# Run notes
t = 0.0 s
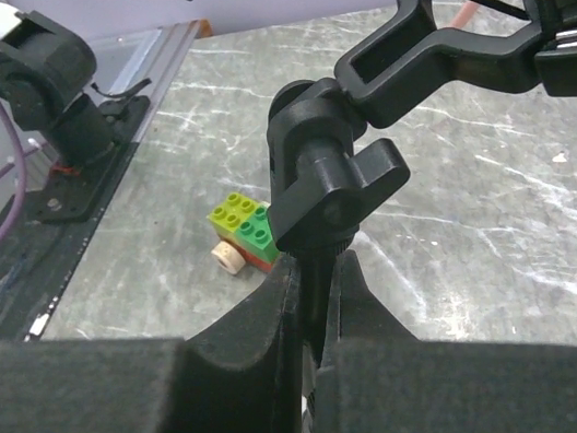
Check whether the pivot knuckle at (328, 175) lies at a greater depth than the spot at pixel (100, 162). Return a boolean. False
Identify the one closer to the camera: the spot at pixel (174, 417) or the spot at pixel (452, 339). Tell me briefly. The spot at pixel (174, 417), I think.
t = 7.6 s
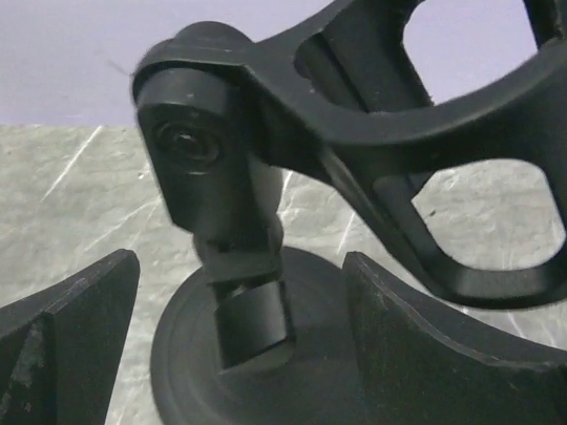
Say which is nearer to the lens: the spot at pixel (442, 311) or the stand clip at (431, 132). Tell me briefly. Should be the stand clip at (431, 132).
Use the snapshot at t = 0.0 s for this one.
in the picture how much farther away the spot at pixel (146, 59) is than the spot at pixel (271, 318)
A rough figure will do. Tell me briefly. Something like 0.61 m.
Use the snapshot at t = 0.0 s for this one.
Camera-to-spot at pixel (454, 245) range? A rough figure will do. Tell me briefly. I'd say 0.35 m.
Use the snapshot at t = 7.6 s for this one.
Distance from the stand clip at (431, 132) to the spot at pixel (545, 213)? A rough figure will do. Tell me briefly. It's about 0.25 m.
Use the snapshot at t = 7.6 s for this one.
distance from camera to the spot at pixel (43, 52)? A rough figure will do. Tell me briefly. It's 0.27 m away.
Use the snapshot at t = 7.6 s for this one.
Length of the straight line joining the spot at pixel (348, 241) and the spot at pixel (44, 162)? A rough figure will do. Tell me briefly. ~0.21 m
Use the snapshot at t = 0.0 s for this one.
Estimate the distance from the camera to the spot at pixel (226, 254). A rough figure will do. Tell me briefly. Its depth is about 0.38 m.
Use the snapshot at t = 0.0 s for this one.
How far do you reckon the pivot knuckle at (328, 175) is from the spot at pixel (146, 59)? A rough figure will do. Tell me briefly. It's about 0.67 m.
